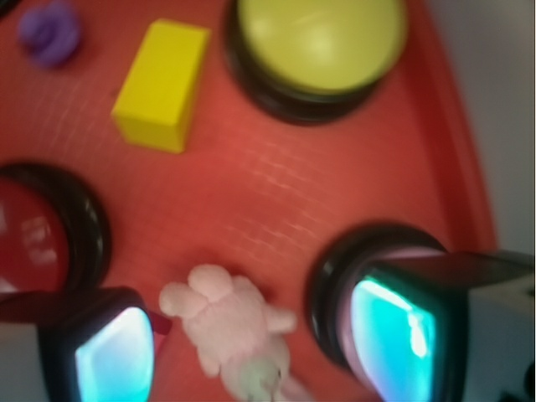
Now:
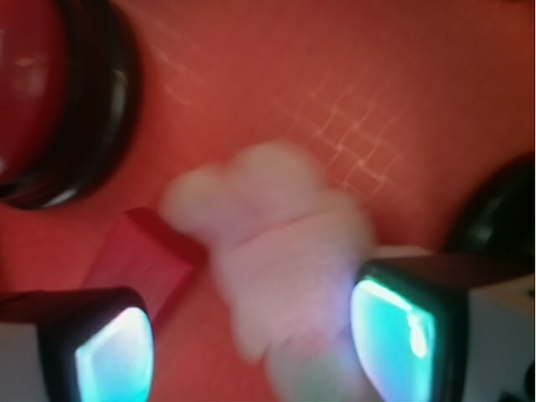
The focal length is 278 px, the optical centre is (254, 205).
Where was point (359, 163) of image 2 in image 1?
[251, 255]
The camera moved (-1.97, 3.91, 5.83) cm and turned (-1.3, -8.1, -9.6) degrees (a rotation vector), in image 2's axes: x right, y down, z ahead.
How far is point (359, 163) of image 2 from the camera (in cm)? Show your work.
Match in image 1: (251, 255)
Lens distortion: small
With the camera's turn undone = (251, 255) rotated by (1.3, 8.1, 9.6) degrees = (282, 251)
Disparity in y = 251 - 163 = 88 px
Pixels from centre = 251 - 205 = 46 px
Depth = (focal length × move down - pixels from centre × move ahead) / disparity = (278 × 3.91 - 46 × 5.83) / 88 = (1086.98 - 268.18) / 88 = 818.8 / 88 = 9.3 cm
